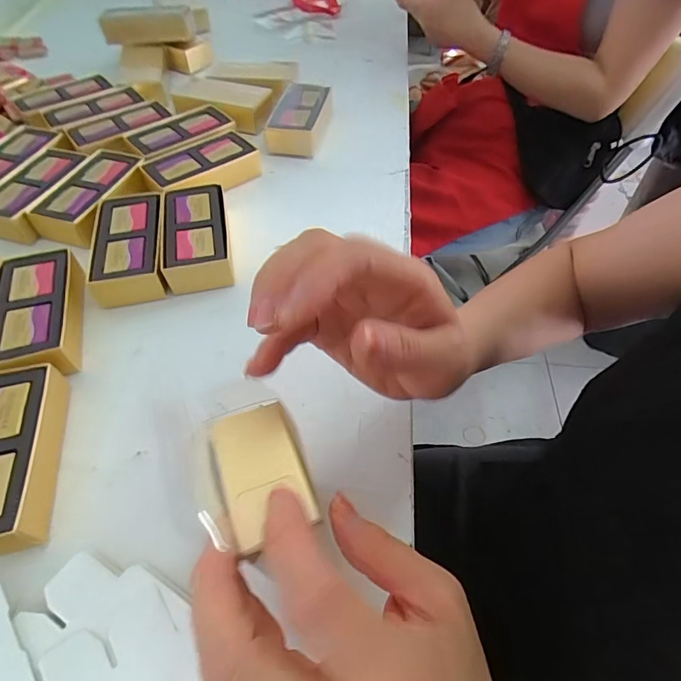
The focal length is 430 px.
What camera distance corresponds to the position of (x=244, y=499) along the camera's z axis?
166 mm

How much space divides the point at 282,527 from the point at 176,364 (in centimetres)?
23.2

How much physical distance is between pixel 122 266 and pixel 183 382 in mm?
119

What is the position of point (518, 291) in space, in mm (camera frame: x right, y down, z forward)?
(126, -35, 309)

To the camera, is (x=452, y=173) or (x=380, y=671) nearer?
(x=380, y=671)

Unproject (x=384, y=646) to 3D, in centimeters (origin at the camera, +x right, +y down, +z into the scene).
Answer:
(1.4, 9.7, 13.7)

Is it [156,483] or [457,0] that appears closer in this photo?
[156,483]

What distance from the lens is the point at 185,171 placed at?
447mm

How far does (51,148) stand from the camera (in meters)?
0.48

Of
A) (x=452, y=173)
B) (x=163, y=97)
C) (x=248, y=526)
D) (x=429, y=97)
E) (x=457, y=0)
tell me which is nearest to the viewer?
(x=248, y=526)

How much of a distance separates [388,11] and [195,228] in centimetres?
60.1

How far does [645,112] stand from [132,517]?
2.836 ft

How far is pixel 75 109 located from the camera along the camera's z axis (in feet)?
1.70

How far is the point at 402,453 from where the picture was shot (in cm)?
29.9

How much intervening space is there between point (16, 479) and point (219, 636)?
0.20m

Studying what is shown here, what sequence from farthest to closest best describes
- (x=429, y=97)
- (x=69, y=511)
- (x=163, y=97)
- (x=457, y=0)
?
(x=429, y=97)
(x=457, y=0)
(x=163, y=97)
(x=69, y=511)

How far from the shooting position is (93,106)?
1.731ft

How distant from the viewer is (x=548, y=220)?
869 mm

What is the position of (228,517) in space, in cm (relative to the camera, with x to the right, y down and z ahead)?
(-4.1, 6.6, 16.1)

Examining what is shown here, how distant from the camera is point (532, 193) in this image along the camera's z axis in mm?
774

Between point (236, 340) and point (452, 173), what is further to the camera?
point (452, 173)

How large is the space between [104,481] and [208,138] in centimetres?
37.5

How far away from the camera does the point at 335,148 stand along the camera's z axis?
19.69 inches
